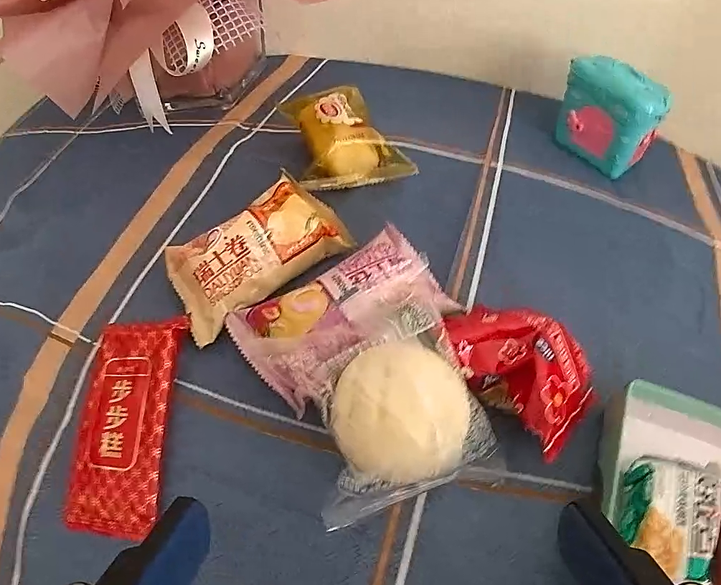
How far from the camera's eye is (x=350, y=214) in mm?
285

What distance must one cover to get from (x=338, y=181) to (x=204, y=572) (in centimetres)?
23.4

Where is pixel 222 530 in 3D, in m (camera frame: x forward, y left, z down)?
(0.170, 0.064, 0.104)

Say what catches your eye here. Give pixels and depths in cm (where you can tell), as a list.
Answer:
- teal box (609,117): 29.2 cm
- clear-wrapped white bun (401,421)
- pink pack (340,310): 19.8 cm
- flat red sachet (121,421): 19.1 cm
- beige roll pack (257,257): 23.3 cm
- yellow pastry pack (347,138): 27.0 cm

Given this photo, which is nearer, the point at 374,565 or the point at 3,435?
the point at 374,565

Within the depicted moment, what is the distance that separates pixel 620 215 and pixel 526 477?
0.727 feet

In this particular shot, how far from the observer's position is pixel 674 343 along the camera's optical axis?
22.7 centimetres

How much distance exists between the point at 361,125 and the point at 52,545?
0.30 m

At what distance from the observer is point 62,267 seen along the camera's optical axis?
0.27m

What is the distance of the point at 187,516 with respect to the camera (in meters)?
0.09

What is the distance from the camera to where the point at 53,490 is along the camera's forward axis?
17.7cm

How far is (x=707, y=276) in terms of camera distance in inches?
10.28

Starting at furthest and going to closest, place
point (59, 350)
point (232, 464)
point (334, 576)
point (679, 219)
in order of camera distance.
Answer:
1. point (679, 219)
2. point (59, 350)
3. point (232, 464)
4. point (334, 576)

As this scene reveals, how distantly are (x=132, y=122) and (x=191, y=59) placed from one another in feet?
0.57

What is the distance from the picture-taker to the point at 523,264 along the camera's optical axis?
25.9cm

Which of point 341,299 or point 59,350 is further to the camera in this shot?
point 59,350

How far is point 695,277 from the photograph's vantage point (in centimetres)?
26.0

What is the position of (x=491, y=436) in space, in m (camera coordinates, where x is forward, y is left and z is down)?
(0.173, -0.055, 0.060)
